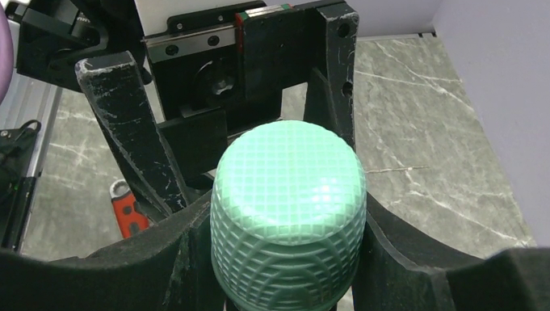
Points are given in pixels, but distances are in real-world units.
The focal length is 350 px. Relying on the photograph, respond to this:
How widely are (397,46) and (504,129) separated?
0.254m

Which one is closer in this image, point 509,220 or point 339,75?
point 339,75

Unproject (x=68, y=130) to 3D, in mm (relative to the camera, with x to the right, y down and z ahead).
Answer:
(-328, -40, 581)

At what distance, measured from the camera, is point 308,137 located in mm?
87

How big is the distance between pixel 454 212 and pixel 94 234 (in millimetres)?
511

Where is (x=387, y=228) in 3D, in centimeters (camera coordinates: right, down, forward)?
(3.0, 1.9, 9.1)

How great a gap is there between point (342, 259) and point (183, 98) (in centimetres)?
12.8

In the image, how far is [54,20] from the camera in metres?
0.222

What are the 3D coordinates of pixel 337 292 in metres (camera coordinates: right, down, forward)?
(0.016, 0.036, 0.091)

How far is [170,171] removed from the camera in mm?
165

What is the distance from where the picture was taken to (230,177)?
0.264 ft

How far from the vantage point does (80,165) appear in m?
0.550

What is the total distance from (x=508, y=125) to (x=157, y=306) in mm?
598

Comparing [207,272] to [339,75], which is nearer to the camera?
[207,272]

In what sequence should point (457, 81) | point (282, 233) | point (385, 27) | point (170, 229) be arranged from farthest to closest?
1. point (385, 27)
2. point (457, 81)
3. point (170, 229)
4. point (282, 233)

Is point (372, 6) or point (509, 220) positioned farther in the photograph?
point (372, 6)

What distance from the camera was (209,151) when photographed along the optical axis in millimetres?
206

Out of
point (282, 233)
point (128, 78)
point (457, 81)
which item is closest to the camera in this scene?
point (282, 233)

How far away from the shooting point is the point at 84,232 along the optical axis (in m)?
0.501

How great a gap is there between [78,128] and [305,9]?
52.5cm

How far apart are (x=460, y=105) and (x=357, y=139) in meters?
0.207

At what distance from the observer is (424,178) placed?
52.9cm

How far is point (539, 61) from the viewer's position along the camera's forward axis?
1.477ft
